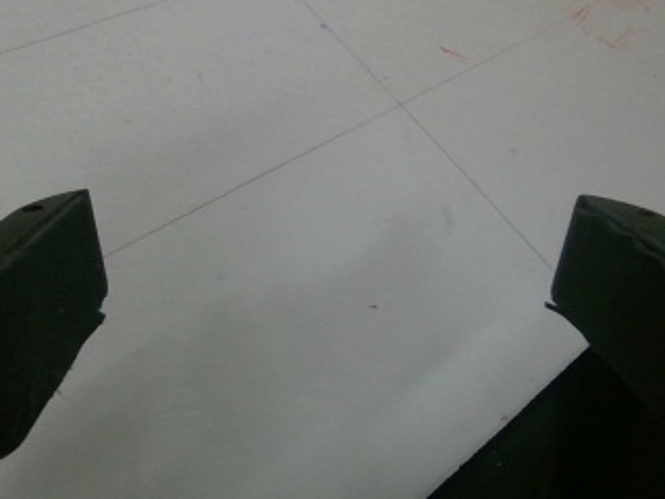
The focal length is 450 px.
(1) So how much further back is the spot at (254, 21) than the spot at (495, 431), then?
Solution: 0.050 m
(2) Distance from camera: which is greater, the spot at (109, 73) or the spot at (335, 63)?
Solution: The spot at (335, 63)
(3) Is the spot at (146, 352) out past 0.07 m from the camera? Write 1 for yes and 0 for no.
Solution: 1
(4) What depth would a depth sensor at the camera report for the spot at (406, 429)?
Solution: 0.128 m
